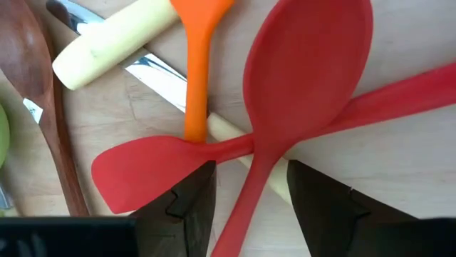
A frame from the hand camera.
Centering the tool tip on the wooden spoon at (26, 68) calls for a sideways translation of 5.2 in left.
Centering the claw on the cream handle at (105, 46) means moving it 2.9 in left and 2.2 in up.
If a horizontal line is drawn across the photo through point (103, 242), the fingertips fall above it.
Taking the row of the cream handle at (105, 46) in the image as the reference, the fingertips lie below it.
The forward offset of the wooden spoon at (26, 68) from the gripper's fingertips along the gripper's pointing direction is 1.7 in.
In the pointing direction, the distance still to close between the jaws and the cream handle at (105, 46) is 1.2 in.
